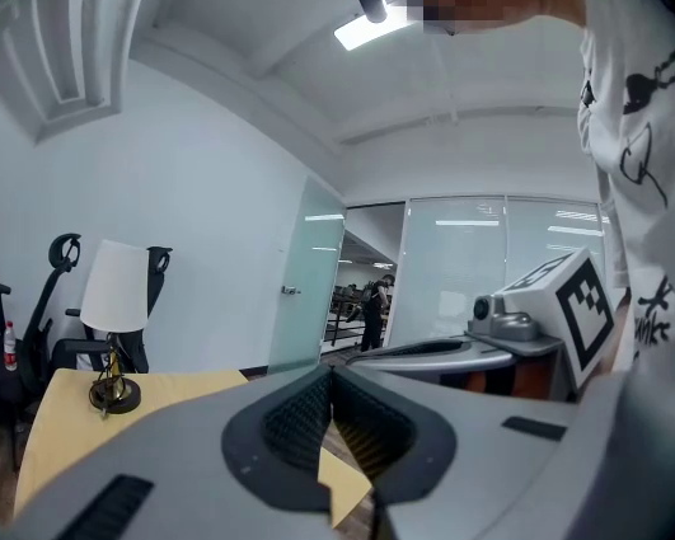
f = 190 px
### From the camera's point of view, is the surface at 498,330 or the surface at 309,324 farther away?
the surface at 309,324

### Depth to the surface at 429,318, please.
1.87 m

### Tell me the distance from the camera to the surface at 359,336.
3.89 m

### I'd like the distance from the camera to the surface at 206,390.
0.44 m

